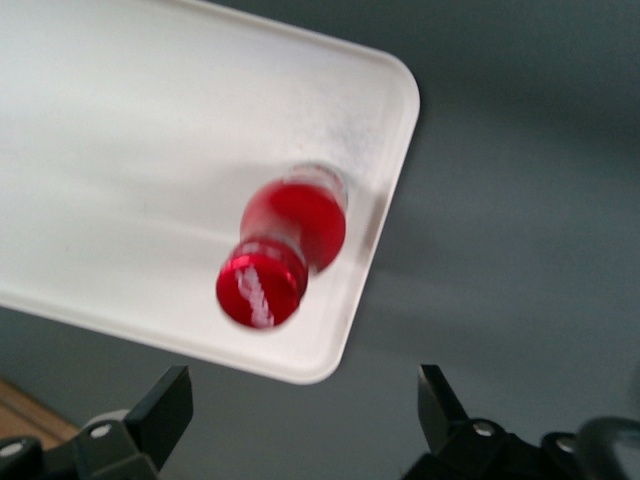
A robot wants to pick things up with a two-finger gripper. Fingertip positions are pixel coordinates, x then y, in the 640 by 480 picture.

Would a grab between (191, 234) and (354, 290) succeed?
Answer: Yes

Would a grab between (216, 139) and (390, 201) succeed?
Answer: No

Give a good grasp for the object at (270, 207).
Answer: [[218, 218], [340, 273]]

